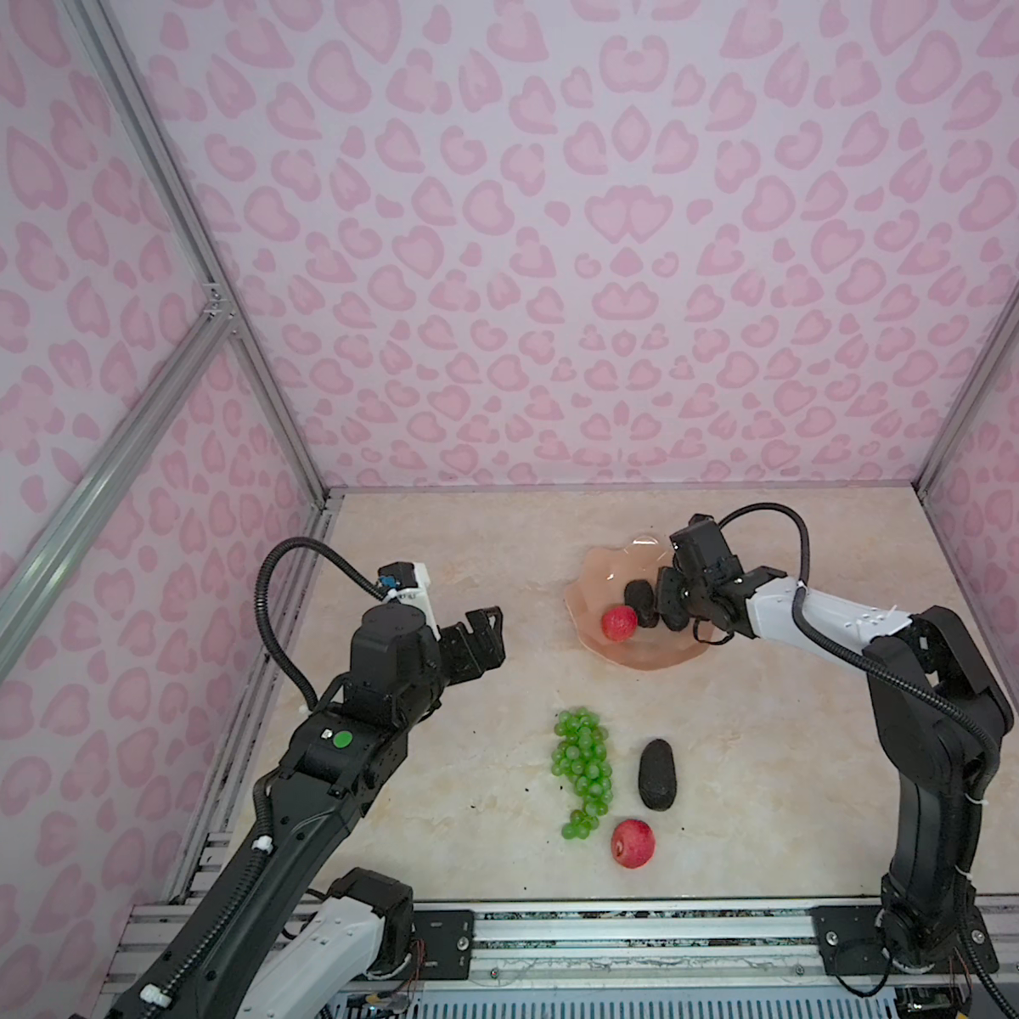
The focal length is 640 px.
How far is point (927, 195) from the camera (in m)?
0.87
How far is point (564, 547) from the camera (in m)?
1.14
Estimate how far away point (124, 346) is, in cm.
77.6
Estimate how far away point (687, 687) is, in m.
0.97
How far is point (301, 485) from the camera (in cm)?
121.5
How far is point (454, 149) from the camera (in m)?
0.83
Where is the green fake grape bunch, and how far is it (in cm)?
(582, 757), 85.0 cm
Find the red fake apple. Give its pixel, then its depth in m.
(633, 845), 0.777 m
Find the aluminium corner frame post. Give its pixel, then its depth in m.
(160, 147), 0.787 m
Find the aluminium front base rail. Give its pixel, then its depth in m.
(649, 946), 0.759 m
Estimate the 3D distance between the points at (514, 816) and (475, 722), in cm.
15.1
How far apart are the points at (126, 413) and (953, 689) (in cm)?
94.9
